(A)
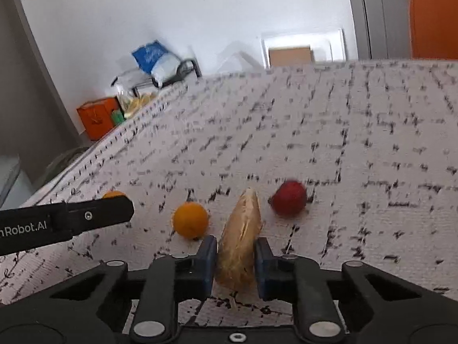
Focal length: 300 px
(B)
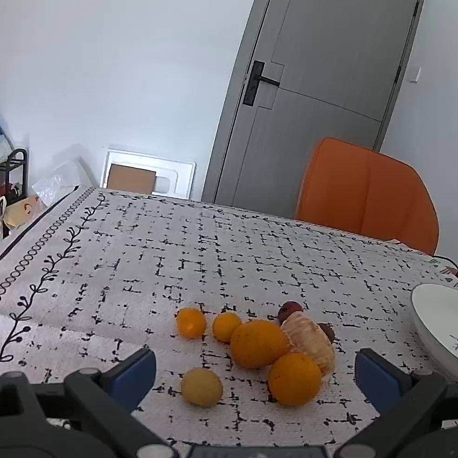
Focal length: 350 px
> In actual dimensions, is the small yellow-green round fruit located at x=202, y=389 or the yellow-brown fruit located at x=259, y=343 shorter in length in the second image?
small yellow-green round fruit
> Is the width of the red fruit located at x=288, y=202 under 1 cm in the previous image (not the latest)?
no
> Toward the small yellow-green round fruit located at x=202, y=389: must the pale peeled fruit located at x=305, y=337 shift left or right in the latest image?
left
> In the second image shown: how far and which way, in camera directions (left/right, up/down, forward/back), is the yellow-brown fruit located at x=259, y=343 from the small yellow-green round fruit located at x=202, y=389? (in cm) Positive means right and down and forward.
[3.6, -2.4, 3.4]
